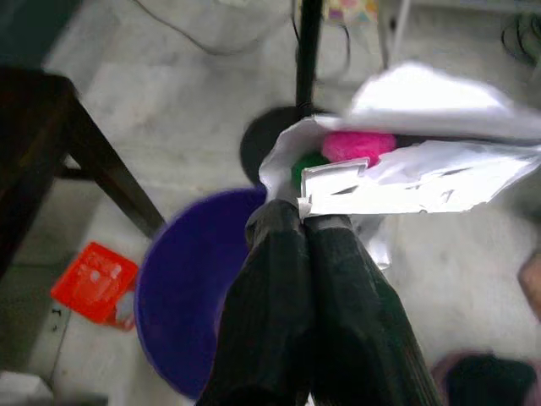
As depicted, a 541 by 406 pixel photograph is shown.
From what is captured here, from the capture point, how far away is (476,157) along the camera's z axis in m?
0.09

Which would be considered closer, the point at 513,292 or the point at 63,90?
the point at 63,90

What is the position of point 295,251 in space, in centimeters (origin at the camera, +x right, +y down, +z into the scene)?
(0.5, 1.0, 6.5)

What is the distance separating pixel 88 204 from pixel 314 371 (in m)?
0.85

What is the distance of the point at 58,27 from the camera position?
3.198ft

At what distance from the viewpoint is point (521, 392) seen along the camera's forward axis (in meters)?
0.39

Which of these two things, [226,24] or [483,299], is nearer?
[483,299]

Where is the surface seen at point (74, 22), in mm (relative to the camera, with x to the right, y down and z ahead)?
(-602, -545, 1036)

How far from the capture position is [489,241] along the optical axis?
0.75m

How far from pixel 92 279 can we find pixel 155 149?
1.164ft

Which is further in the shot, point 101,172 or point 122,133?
point 122,133

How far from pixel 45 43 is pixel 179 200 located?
62.3 centimetres

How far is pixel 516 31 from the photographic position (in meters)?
1.02

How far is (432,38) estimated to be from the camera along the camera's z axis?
1005 millimetres

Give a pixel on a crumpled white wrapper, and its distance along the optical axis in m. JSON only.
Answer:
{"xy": [414, 173], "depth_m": 0.088}

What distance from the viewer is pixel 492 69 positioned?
941mm

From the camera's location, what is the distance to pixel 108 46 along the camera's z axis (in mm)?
985

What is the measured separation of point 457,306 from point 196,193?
0.61 meters
